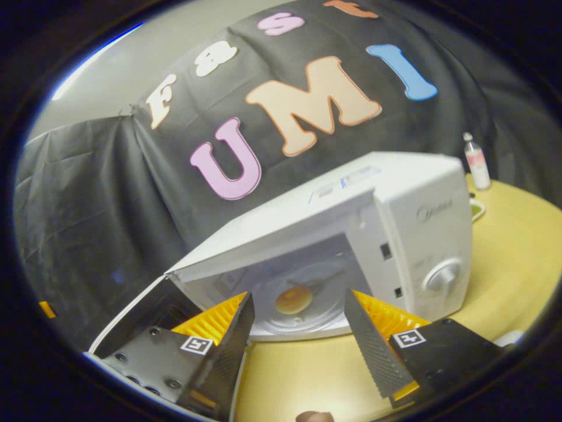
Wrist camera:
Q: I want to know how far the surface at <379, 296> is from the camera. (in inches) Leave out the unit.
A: 7.5
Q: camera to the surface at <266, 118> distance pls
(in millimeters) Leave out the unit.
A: 564
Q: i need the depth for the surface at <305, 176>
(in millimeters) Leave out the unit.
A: 604
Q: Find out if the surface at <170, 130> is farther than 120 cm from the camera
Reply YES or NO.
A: NO.
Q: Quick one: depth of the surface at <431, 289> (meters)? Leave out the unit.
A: 0.132
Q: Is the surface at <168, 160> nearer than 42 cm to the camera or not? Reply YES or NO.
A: NO.
